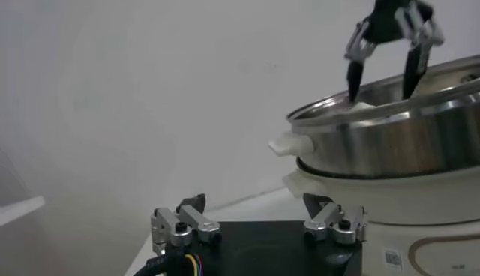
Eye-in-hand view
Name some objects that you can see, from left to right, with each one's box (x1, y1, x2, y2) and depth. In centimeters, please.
1. white electric cooker: [269, 56, 480, 276]; 23.1 cm
2. stainless steel steamer pot: [287, 56, 480, 179]; 21.6 cm
3. white food item: [347, 102, 376, 112]; 42.0 cm

